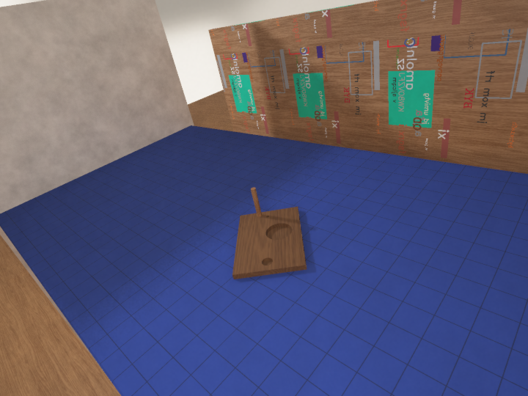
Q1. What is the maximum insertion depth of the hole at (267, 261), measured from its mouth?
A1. 0.005 metres

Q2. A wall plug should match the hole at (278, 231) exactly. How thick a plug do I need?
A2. 0.040 metres

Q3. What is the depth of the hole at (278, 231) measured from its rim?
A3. 0.007 metres

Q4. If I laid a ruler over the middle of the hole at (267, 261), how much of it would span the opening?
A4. 0.015 metres

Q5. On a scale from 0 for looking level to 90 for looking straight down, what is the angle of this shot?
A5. 30°

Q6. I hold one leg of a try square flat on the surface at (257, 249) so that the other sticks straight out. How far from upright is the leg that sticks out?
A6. 0°

